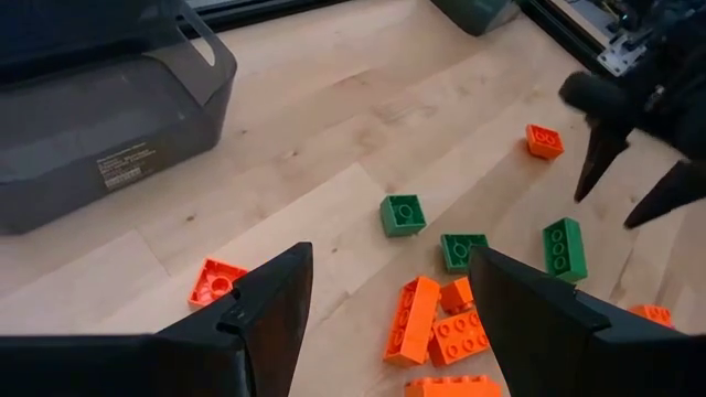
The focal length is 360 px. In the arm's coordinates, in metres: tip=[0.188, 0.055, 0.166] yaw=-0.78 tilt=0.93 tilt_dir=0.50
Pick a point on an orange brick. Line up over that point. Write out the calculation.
Orange brick: at (459, 341)
Where the gripper would land: (282, 349)
Offset right in the image ~ 0.137 m
Offset up in the image ~ 0.009 m
Image right, in the arm's axes = (cos(yaw), sin(yaw)) = (cos(-0.78), sin(-0.78)) = (0.711, -0.703)
Image up, in the arm's axes = (-sin(yaw), cos(yaw)) = (0.703, 0.711)
Move = offset right * image right + offset up * image up = 0.137 * (0.711, -0.703) + 0.009 * (0.703, 0.711) = (0.104, -0.090) m
Target = tip + move = (0.188, 0.055) + (0.104, -0.090) = (0.292, -0.035) m
Length of the move = sqrt(0.104**2 + (-0.090)**2) = 0.138 m
Lined up before the move (within 0.02 m)? 0.138 >= 0.02, so no
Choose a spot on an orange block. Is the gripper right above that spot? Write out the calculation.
Orange block: at (410, 332)
Where the gripper would land: (282, 349)
Offset right in the image ~ 0.088 m
Offset up in the image ~ 0.012 m
Image right, in the arm's axes = (cos(yaw), sin(yaw)) = (cos(-0.78), sin(-0.78)) = (0.711, -0.703)
Image up, in the arm's axes = (-sin(yaw), cos(yaw)) = (0.703, 0.711)
Move = offset right * image right + offset up * image up = 0.088 * (0.711, -0.703) + 0.012 * (0.703, 0.711) = (0.071, -0.053) m
Target = tip + move = (0.188, 0.055) + (0.071, -0.053) = (0.259, 0.002) m
Length of the move = sqrt(0.071**2 + (-0.053)**2) = 0.089 m
Lined up (within 0.02 m)? 0.089 >= 0.02, so no
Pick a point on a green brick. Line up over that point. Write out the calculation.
Green brick: at (565, 258)
Where the gripper would land: (282, 349)
Offset right in the image ~ 0.271 m
Offset up in the image ~ 0.093 m
Image right, in the arm's axes = (cos(yaw), sin(yaw)) = (cos(-0.78), sin(-0.78)) = (0.711, -0.703)
Image up, in the arm's axes = (-sin(yaw), cos(yaw)) = (0.703, 0.711)
Move = offset right * image right + offset up * image up = 0.271 * (0.711, -0.703) + 0.093 * (0.703, 0.711) = (0.258, -0.124) m
Target = tip + move = (0.188, 0.055) + (0.258, -0.124) = (0.446, -0.069) m
Length of the move = sqrt(0.258**2 + (-0.124)**2) = 0.286 m
Lined up before the move (within 0.02 m)? 0.286 >= 0.02, so no
